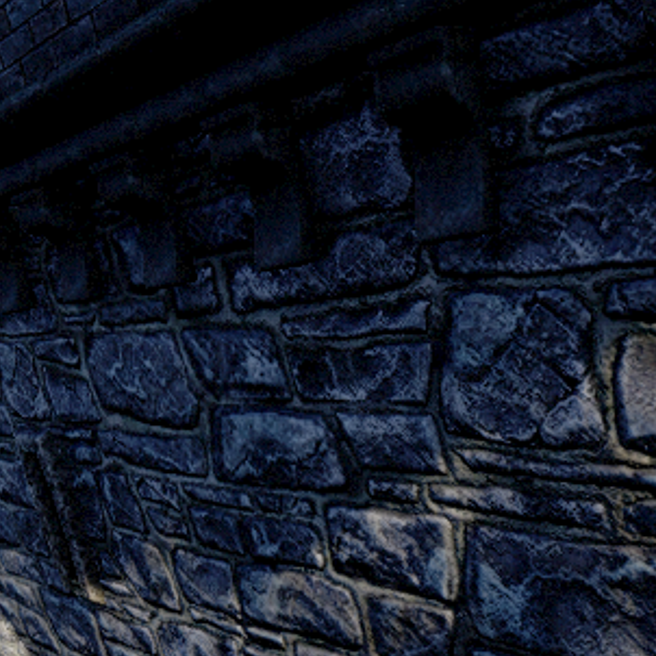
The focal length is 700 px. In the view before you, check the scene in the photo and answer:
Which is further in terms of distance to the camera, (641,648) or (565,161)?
(641,648)

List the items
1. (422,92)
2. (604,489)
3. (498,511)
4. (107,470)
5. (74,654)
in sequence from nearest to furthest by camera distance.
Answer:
(422,92) < (604,489) < (498,511) < (107,470) < (74,654)

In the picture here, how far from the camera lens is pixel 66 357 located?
18.7ft

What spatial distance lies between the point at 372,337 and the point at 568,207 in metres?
1.17

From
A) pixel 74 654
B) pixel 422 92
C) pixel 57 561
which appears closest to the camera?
pixel 422 92

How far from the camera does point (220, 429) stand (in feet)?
15.9

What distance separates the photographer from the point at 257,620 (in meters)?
5.18

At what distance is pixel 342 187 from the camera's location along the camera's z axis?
3.81 meters

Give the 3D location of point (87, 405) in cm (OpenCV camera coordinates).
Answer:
(-208, 67, 572)

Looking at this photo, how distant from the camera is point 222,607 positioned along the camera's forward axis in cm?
540

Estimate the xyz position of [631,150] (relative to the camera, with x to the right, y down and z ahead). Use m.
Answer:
(1.14, -0.65, 3.06)

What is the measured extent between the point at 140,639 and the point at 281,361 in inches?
150

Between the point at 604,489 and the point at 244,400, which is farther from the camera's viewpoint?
the point at 244,400

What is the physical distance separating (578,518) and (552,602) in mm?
549

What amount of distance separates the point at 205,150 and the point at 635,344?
2.54 m

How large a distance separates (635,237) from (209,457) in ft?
10.1

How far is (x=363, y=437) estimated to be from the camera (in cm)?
414

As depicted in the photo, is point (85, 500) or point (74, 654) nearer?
point (85, 500)

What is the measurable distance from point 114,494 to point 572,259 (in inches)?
169

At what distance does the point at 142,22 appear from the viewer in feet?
11.7

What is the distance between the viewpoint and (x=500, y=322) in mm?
3518

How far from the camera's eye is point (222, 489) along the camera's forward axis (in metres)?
5.00

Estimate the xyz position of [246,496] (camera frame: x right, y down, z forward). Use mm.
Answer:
(-598, 1227, 4868)
